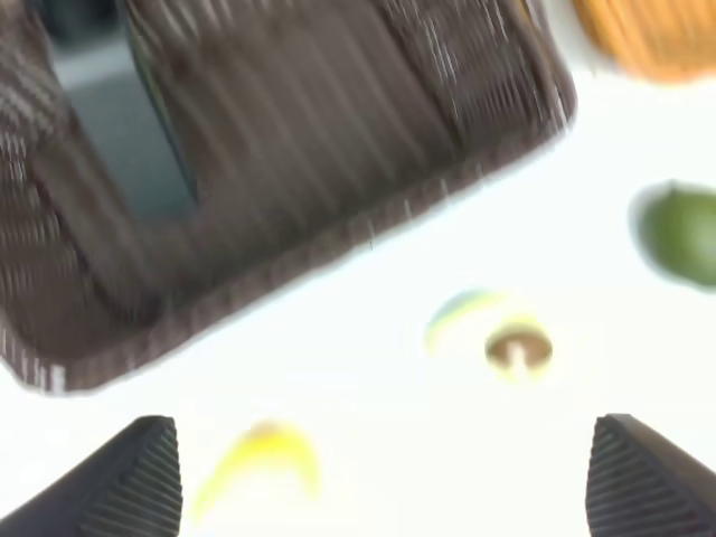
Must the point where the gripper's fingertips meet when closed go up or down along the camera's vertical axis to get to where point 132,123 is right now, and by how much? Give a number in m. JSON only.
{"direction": "up", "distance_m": 0.096}

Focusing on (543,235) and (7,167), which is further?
(543,235)

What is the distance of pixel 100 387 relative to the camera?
0.29 meters

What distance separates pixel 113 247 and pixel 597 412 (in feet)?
1.00

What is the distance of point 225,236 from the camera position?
14.80 inches

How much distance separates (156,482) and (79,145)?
30.5 cm

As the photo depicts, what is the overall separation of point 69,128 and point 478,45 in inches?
8.80

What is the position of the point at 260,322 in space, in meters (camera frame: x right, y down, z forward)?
(-0.063, 0.030, 0.412)

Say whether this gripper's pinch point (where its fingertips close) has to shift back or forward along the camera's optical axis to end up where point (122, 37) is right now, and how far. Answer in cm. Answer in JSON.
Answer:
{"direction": "forward", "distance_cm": 15.4}

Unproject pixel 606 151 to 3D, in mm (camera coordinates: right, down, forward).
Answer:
(153, -77, 432)

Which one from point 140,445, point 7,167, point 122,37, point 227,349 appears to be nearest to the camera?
point 140,445

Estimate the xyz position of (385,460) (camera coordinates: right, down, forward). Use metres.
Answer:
(0.013, 0.115, 0.417)

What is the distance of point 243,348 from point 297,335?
0.03 metres

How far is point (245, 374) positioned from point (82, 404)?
9.6 centimetres

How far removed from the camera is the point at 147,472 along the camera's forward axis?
0.11 meters

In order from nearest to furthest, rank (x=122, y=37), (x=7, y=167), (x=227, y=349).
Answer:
(x=122, y=37)
(x=7, y=167)
(x=227, y=349)

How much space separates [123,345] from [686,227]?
31.5 cm

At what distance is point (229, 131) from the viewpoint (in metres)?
0.38

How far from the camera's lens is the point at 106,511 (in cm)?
9.4

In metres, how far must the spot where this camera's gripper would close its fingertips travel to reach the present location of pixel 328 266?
0.17

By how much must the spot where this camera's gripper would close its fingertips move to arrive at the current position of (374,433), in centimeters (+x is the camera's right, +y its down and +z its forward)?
(0.3, 6.8, 29.3)

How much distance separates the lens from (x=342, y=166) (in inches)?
15.29

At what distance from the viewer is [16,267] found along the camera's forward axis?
0.32 m

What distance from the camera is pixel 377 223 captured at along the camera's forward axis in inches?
11.64

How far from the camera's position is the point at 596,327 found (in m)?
0.43

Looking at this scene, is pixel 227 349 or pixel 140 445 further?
pixel 227 349

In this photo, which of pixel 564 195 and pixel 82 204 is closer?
pixel 82 204
